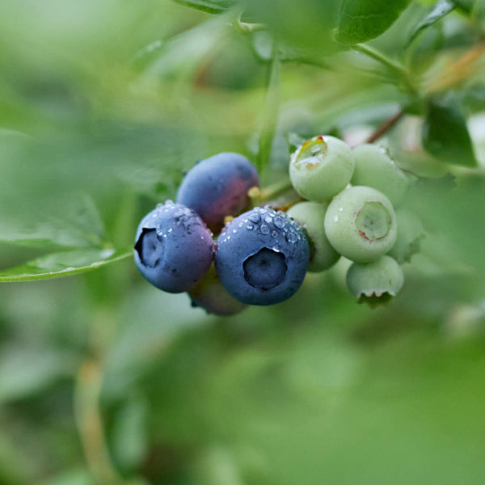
the blueberry at pixel (262,257), width
(in centimeters) Answer in JSON. -> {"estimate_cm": 1.5}
Do you know how wide the pale green unripe berry at pixel (361,224) is, in centimeters? Answer in JSON. -> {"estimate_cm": 1.2}
Tell me which of the berry cluster at pixel (280,235) and the thin twig at pixel (385,127) is more distant from the lens. Answer in JSON. -> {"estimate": "thin twig"}
Tell me how far into the scene the blueberry at pixel (262,257) sits, measured from the camera. (in centimeters) Answer in JSON. -> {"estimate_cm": 12.7}
Before I go further, how long is the berry cluster at pixel (280,235), in centimeters? Answer in JSON. -> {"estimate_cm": 4.5}
